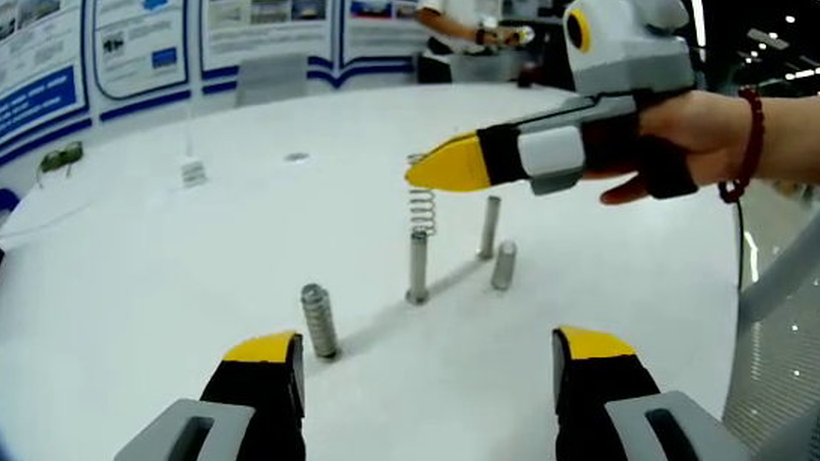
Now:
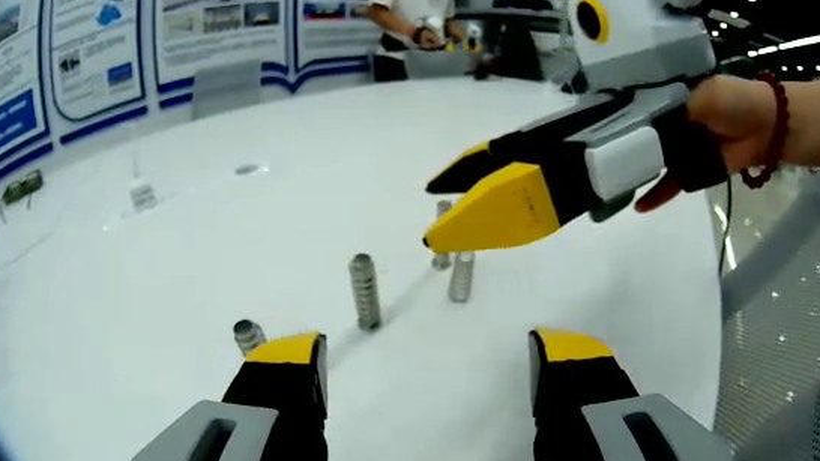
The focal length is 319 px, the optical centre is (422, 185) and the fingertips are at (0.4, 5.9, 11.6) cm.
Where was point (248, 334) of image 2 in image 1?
[314, 299]
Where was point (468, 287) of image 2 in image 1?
[509, 277]
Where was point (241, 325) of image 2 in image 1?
[308, 289]
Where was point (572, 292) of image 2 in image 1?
[603, 290]
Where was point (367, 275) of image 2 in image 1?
[422, 253]
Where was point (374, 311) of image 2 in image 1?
[421, 286]
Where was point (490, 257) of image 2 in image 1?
[531, 251]
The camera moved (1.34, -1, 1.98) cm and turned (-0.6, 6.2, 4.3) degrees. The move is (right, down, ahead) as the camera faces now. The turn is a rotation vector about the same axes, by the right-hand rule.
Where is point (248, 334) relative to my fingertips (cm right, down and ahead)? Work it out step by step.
Same point in image 1: (314, 299)
Lens distortion: too large to triangulate
Estimated depth ≈ 12.2 cm
Right of the camera ≈ -8.2 cm
Down from the camera ≈ 7.0 cm
Offset = (right, down, depth) − fingertips = (-8.2, 7.0, 12.2) − (0.4, 5.9, 11.6) = (-8.6, 1.1, 0.6) cm
Would closing now pinch that exact spot? no
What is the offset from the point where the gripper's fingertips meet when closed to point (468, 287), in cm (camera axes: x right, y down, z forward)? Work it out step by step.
Same point in image 1: (509, 277)
Lens distortion: small
Without the rotation = (509, 277) rotated by (0.6, -6.2, -4.3) degrees = (479, 266)
Parallax in y = 266 − 287 = -21 px
Pixels from centre = 266 − 185 = 81 px
Depth = (focal length × move down − pixels from centre × move ahead) ÷ parallax = (319 × (-1) − 81 × 1.98) ÷ (-21) = (-319 − 160.38) ÷ (-21) = -479.38 ÷ (-21) = 22.8 cm
Right of the camera ≈ 3.4 cm
Down from the camera ≈ 7.6 cm
Offset = (right, down, depth) − fingertips = (3.4, 7.6, 22.8) − (0.4, 5.9, 11.6) = (3.0, 1.7, 11.2) cm
Would closing now pinch that exact spot? no
